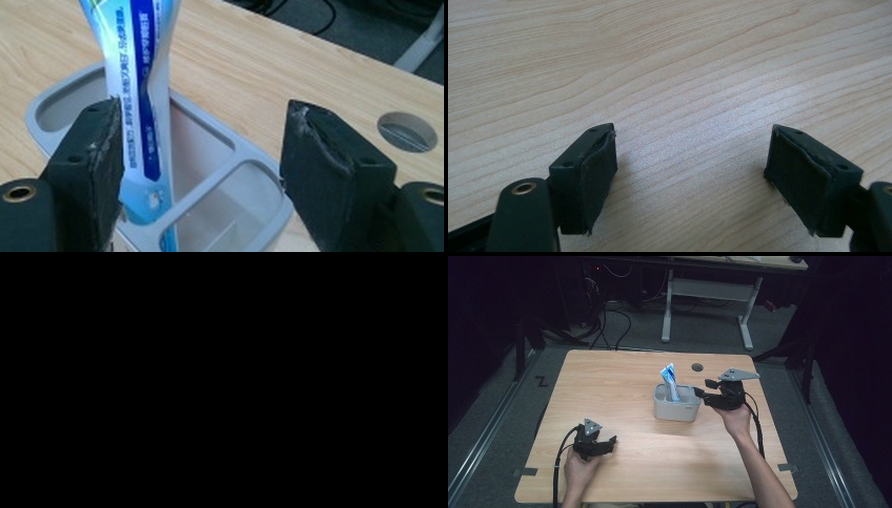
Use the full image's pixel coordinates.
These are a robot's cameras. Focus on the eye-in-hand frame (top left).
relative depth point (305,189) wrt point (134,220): -4.2 in
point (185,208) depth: 6.5 in
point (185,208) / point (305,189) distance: 3.2 in
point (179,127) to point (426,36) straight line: 64.0 in
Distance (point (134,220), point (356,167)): 6.0 in
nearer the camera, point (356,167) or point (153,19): Point (356,167)
